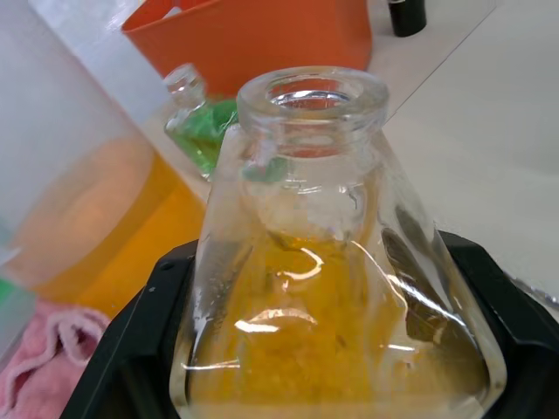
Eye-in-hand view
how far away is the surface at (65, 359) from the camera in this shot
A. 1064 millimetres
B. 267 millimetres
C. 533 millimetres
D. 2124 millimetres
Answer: B.
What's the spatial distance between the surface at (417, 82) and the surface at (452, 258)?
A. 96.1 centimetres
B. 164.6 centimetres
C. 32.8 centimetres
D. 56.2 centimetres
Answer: C.
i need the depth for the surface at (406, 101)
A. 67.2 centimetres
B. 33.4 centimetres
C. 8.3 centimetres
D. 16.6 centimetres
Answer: B.
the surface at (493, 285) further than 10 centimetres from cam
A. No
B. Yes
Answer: A.
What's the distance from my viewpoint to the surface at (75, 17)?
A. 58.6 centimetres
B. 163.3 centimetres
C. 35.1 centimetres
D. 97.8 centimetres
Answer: A.
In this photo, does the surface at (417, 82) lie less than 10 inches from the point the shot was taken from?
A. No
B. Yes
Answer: A.
